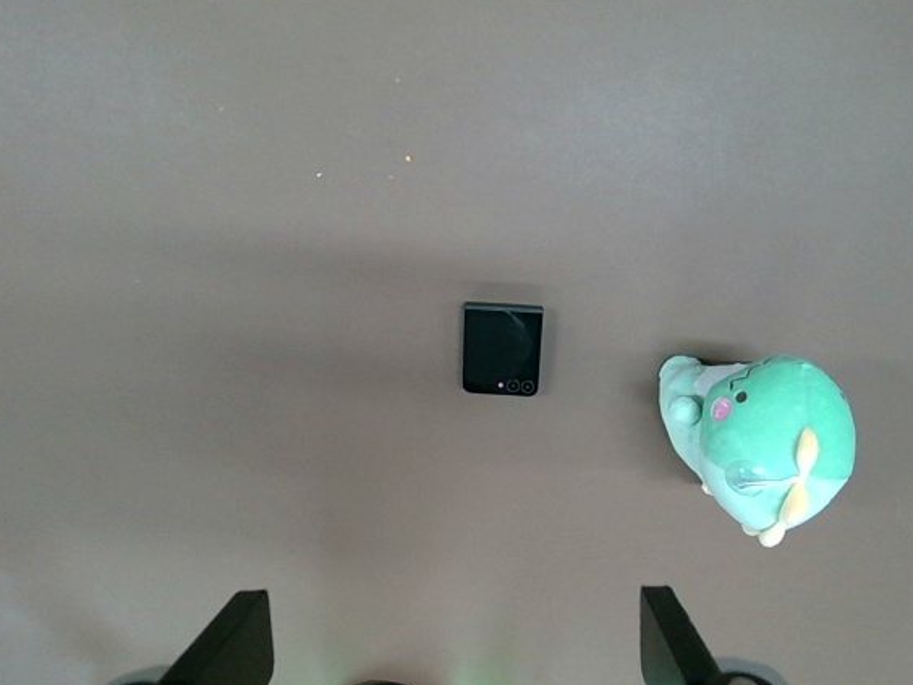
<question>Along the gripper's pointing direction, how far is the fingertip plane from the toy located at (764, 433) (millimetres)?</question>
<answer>247 mm</answer>
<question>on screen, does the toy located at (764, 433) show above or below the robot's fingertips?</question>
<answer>above</answer>
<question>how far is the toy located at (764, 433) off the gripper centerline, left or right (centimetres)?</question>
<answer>right: 19.0 cm</answer>
